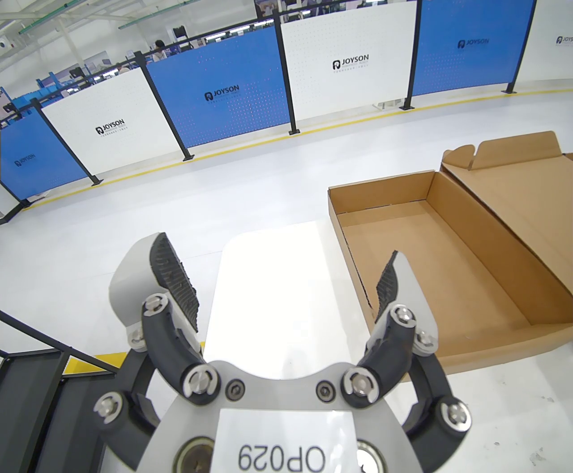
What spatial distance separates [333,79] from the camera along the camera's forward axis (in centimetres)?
230.2

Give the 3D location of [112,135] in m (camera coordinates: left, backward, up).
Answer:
(1.992, -2.461, 1.268)

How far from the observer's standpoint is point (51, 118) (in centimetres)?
225.2

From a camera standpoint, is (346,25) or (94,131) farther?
(94,131)

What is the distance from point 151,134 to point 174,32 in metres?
1.790

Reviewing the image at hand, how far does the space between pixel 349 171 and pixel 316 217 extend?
61.1 cm

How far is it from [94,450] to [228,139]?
2872mm

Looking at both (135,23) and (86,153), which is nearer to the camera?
(86,153)

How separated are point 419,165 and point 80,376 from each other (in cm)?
243.9

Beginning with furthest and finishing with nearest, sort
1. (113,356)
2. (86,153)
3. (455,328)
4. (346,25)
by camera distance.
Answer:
(86,153) → (346,25) → (113,356) → (455,328)

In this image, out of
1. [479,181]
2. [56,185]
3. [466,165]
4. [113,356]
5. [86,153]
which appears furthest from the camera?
[56,185]

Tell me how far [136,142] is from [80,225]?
1.195 meters

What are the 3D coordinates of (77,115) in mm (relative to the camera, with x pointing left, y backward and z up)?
(2296, -2274, 1435)

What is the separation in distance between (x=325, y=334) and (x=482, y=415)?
0.187 metres

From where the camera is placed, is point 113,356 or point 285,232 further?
point 113,356

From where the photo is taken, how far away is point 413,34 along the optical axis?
2.041 meters

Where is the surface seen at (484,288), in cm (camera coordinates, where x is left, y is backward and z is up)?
(-29.5, -29.0, -6.7)

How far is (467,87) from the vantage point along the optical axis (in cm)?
238.7

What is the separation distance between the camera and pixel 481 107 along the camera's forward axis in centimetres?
221.3

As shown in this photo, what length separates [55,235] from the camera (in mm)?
2049

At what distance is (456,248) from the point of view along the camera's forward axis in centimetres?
34.5

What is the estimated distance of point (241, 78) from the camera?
7.270ft

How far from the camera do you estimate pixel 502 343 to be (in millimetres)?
237
